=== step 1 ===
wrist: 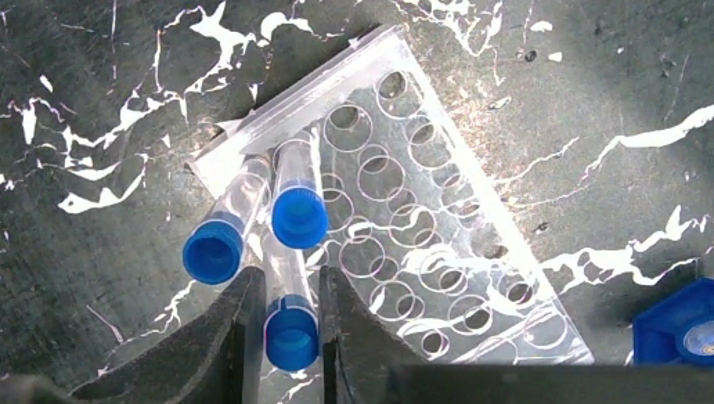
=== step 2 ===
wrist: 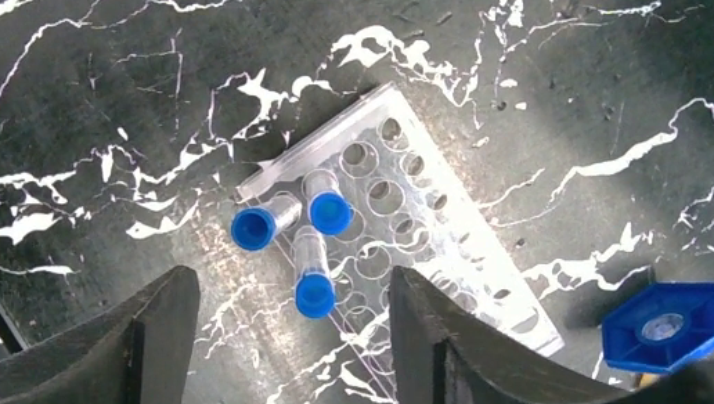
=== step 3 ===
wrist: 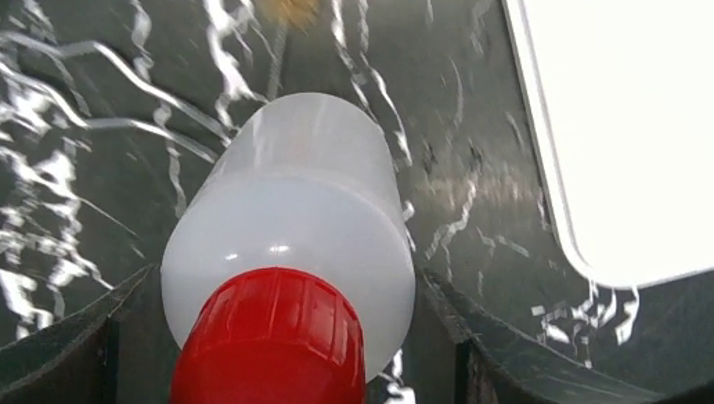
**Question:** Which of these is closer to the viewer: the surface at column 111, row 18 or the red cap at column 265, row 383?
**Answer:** the red cap at column 265, row 383

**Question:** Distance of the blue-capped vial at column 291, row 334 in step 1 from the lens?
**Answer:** Depth: 129 mm.

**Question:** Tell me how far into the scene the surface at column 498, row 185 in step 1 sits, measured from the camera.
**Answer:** Somewhere near 227 mm.

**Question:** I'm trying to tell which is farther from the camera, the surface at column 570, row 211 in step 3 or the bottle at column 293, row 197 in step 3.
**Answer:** I'd go with the surface at column 570, row 211 in step 3.

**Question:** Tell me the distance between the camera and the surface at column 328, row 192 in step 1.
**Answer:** Approximately 221 mm.

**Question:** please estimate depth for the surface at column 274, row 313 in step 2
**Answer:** Looks like 281 mm.

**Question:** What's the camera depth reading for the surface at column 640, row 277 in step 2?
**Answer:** 293 mm, roughly.

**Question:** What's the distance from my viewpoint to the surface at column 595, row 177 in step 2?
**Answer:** Estimated at 284 mm.

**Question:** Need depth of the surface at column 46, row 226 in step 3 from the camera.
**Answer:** The camera is 289 mm from the surface at column 46, row 226 in step 3.

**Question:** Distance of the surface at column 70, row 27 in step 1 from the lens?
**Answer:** Close to 200 mm.

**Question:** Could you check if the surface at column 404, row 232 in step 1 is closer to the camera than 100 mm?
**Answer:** nope

